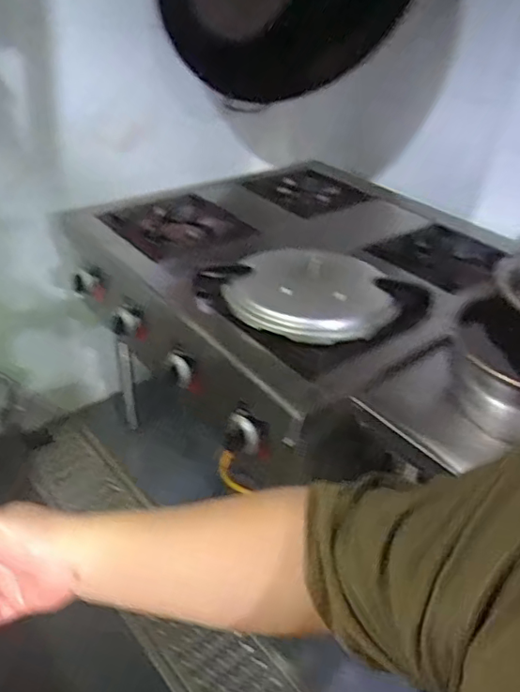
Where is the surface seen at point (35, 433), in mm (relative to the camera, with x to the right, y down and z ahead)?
(-727, 284, 1798)

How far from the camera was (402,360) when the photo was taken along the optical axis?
1.002 m

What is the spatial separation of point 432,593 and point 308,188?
1.566m

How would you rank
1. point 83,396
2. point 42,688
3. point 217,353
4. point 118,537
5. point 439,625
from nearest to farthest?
point 439,625, point 118,537, point 217,353, point 42,688, point 83,396

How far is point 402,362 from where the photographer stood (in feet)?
3.279

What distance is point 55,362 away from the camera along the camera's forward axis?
71.60 inches

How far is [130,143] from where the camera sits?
1.937m

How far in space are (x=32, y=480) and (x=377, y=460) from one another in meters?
1.169

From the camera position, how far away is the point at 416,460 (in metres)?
0.860

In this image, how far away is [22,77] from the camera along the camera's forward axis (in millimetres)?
1298

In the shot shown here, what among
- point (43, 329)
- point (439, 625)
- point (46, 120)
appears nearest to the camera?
point (439, 625)

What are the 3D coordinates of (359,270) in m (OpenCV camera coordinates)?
(0.205, -0.157, 1.153)

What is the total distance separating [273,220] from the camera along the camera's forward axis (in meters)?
1.467

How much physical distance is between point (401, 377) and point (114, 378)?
1272mm

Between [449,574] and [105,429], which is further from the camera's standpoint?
[105,429]

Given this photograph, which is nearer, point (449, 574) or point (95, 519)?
point (449, 574)

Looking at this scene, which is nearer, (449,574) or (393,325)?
(449,574)

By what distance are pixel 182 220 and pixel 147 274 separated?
0.355 meters

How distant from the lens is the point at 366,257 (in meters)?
1.234

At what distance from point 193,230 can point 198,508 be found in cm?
111.7

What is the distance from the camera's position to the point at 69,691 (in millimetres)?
1222

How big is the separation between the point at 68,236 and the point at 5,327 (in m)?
0.433

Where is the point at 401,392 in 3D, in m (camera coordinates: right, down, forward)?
(0.241, 0.079, 0.947)
